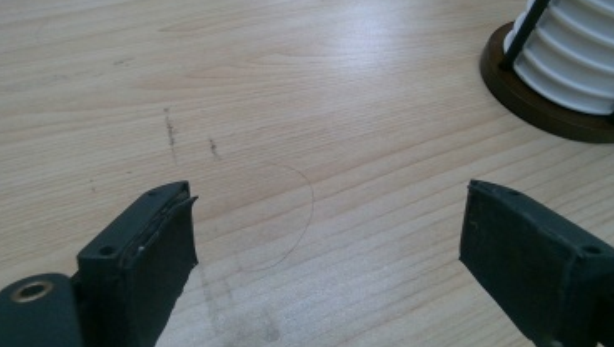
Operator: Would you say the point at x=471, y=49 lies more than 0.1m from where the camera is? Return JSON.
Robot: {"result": true}
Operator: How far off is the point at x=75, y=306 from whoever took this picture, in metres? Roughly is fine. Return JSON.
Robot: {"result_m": 0.06}
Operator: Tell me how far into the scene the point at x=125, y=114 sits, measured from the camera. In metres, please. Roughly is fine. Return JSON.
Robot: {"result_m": 0.21}
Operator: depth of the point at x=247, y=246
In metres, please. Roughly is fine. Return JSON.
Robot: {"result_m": 0.16}
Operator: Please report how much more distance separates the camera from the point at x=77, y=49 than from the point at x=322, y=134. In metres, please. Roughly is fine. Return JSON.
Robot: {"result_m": 0.03}
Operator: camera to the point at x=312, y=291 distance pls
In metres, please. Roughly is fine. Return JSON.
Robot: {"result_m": 0.15}
